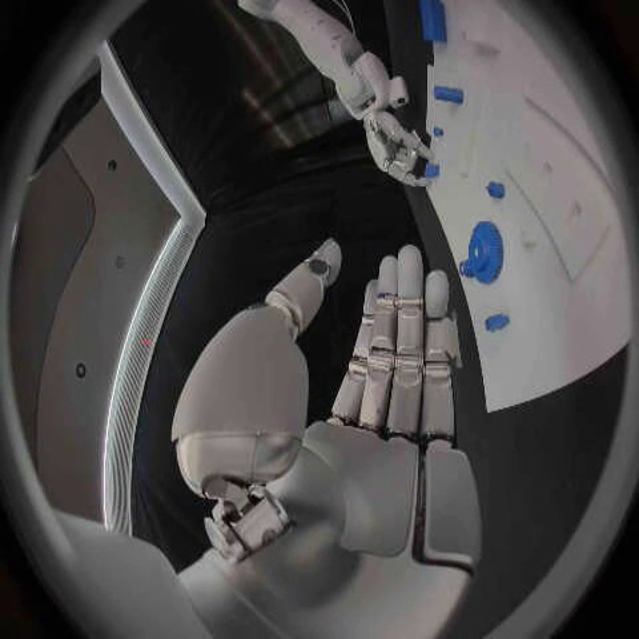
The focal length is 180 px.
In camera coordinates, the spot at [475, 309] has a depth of 203 millimetres.
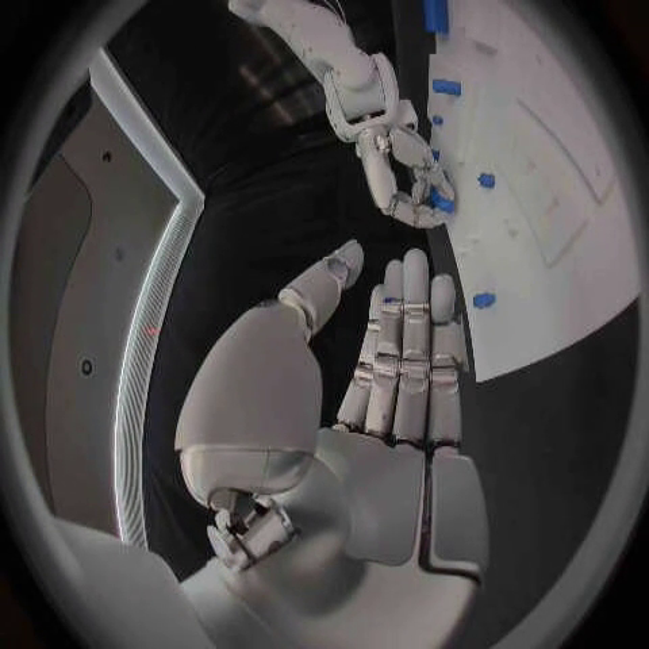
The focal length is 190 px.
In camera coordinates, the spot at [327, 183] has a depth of 1003 millimetres.
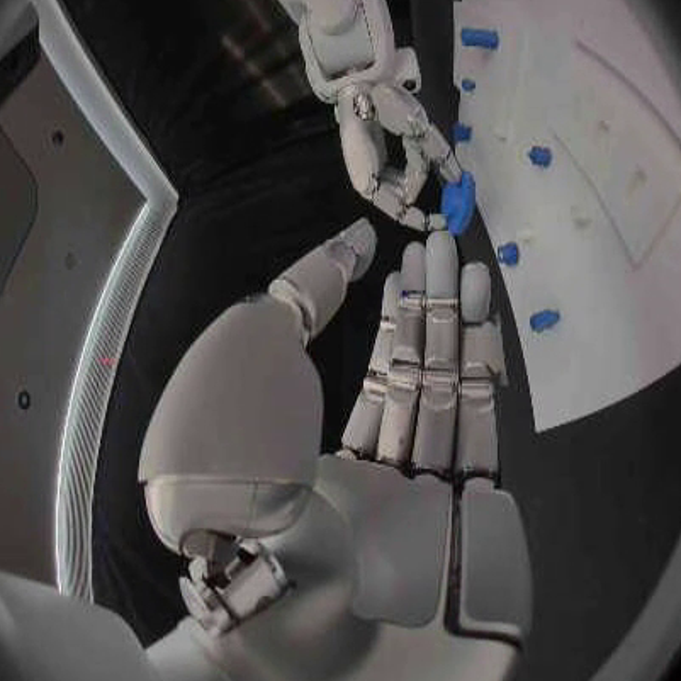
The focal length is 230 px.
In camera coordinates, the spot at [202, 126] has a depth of 1107 millimetres.
